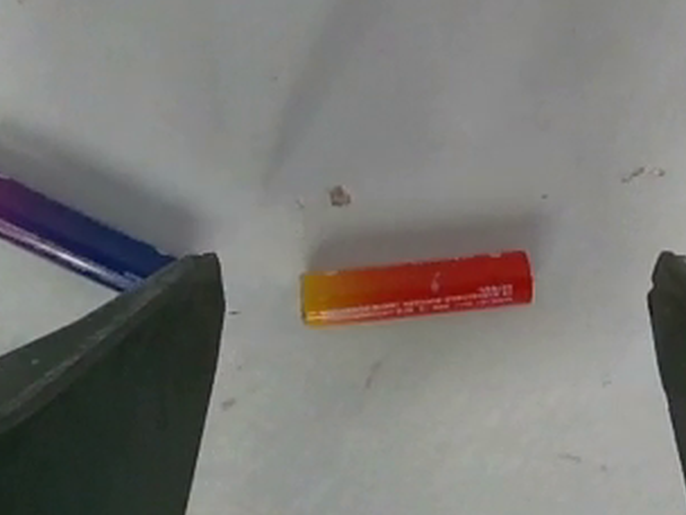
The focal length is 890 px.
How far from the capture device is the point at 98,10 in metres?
0.156

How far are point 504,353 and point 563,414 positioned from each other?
19mm

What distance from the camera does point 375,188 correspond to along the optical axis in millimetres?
166

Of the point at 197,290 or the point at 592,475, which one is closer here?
the point at 197,290

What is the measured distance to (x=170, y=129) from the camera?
163 millimetres

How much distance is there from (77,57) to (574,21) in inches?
3.51

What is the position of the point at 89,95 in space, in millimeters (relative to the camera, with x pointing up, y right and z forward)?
(29, -45, 161)

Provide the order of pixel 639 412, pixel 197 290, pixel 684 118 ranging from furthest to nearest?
pixel 639 412, pixel 684 118, pixel 197 290

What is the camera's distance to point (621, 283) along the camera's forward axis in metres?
0.171

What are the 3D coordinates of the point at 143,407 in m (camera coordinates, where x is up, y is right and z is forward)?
(-0.018, -0.025, 0.116)

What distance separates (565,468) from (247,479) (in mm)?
65

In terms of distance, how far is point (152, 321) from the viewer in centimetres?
11.9

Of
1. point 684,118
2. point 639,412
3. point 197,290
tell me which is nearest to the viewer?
point 197,290

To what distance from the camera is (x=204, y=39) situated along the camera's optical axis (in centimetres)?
15.7

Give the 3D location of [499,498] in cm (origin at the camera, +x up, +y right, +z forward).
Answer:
(-5.0, 3.3, 18.7)

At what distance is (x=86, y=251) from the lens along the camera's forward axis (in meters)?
0.162

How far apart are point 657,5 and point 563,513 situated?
0.350 feet

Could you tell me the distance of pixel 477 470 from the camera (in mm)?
185

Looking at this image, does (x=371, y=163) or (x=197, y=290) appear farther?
(x=371, y=163)

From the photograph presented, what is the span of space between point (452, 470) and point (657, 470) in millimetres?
44

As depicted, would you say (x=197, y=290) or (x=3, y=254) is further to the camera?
(x=3, y=254)

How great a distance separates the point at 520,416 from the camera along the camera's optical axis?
0.181 meters

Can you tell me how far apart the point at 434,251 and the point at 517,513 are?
0.061m
